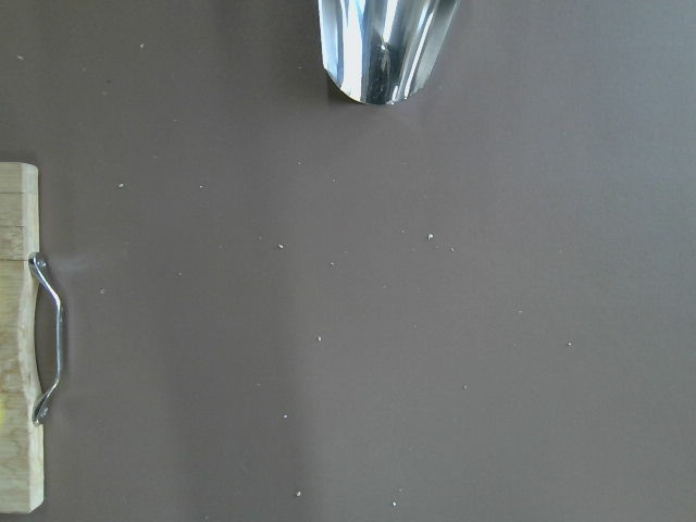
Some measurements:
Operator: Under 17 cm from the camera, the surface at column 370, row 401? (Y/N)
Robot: N.
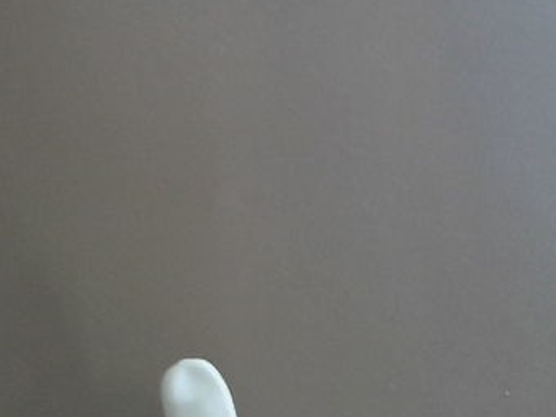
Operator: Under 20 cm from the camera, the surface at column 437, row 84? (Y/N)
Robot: N.
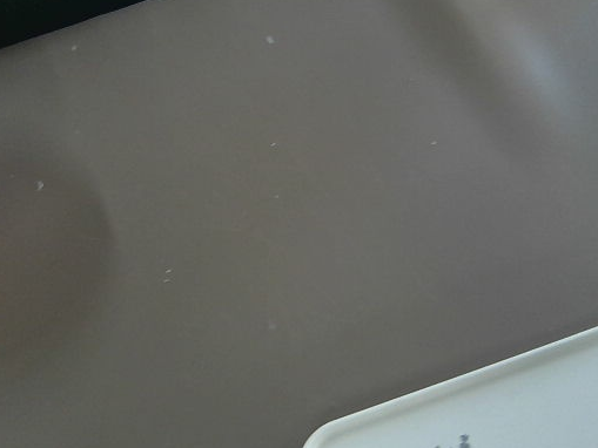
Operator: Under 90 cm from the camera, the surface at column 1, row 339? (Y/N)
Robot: Y.
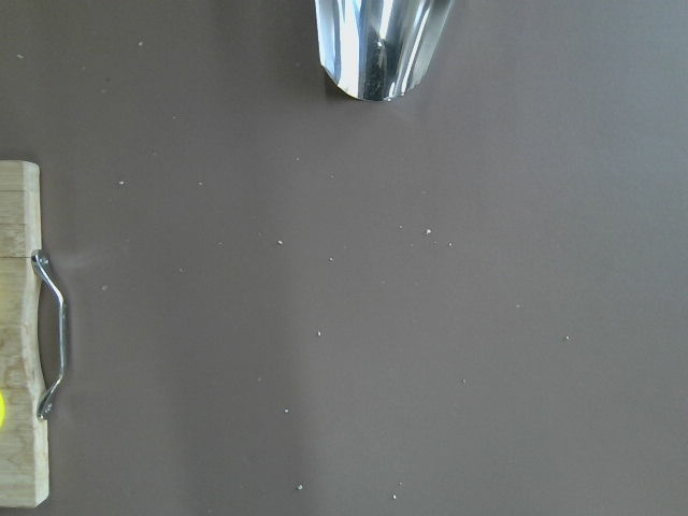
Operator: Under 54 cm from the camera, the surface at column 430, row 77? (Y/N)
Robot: Y.
